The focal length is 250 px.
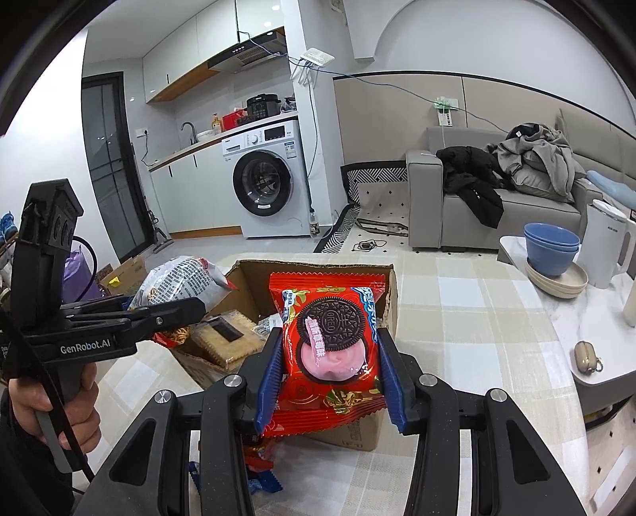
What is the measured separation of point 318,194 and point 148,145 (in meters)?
2.189

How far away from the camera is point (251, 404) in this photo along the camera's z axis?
0.066 metres

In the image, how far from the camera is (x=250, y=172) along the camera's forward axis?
5.821ft

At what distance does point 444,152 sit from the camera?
1244mm

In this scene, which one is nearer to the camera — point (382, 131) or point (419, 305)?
point (419, 305)

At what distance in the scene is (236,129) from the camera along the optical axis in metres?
1.618

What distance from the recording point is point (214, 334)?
21.8 cm

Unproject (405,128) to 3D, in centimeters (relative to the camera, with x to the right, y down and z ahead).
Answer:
(70.7, -133.8, 185.4)

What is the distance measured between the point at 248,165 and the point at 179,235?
4.732 feet

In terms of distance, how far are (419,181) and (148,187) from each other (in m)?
2.811

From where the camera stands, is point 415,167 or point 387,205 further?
point 387,205

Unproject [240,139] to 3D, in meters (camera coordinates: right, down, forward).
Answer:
(-0.707, -1.080, 1.635)

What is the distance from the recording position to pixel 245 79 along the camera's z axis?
5.737ft

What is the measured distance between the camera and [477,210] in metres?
1.174

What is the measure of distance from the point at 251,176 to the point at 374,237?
1.113 metres

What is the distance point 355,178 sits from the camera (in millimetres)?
2101

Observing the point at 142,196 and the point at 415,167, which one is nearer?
the point at 415,167
